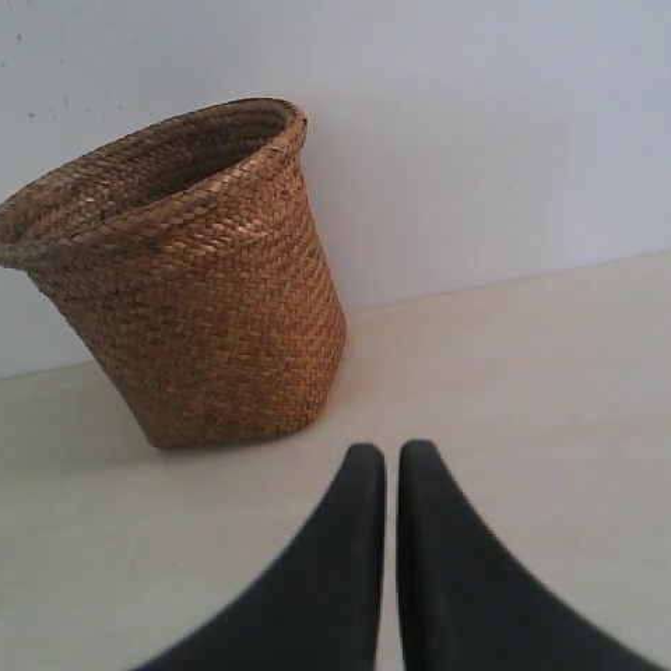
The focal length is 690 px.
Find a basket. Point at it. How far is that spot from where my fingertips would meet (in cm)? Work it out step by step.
Where the fingertips would meet: pixel (390, 491), depth ≈ 12.0 cm
Basket: pixel (174, 245), depth ≈ 47.5 cm
Forward = object depth - fingertip depth = 47.5 - 12.0 = 35.5 cm
Right of the fingertips ≈ -15.0 cm
Down from the fingertips ≈ -7.5 cm
Distance = sqrt(forward^2 + right^2 + down^2) = sqrt(35.5^2 + (-15.0)^2 + (-7.5)^2) = 39.3 cm
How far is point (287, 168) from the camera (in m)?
0.529
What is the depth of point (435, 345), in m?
0.670
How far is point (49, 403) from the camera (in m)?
0.798
